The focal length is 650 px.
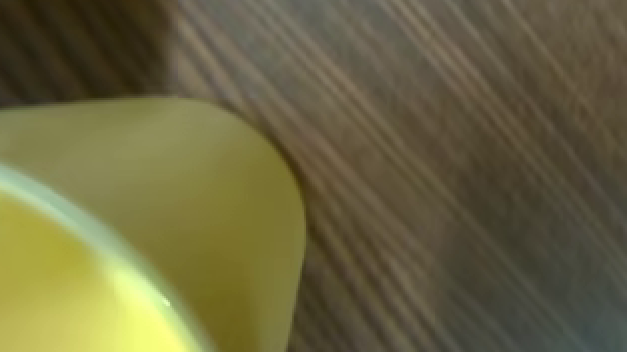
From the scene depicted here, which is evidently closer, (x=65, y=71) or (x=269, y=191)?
(x=269, y=191)

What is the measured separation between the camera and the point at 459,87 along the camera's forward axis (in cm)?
14.5

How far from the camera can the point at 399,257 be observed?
0.16m

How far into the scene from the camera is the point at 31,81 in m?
0.17

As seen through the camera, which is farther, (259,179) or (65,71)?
(65,71)

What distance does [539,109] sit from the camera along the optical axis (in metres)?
0.14

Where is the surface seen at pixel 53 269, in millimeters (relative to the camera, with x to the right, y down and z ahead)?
(-60, 22, 165)

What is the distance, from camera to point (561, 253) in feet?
0.49

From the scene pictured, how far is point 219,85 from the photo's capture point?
0.513 feet

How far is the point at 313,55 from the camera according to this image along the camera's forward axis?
0.492 ft

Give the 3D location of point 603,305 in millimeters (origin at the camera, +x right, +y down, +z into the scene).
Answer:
(72, 32, 151)

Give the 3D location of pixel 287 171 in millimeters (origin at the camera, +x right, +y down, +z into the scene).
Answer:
(-5, -1, 157)

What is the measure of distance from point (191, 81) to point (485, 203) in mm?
74

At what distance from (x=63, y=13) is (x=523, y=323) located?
0.427 feet

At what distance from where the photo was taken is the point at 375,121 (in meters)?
0.15

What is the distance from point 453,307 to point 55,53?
4.36 inches

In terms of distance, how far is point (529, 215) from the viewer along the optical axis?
0.15 meters

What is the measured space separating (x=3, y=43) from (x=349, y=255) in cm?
9.3

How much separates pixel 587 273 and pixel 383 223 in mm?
52

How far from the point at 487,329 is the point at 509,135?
1.99 inches
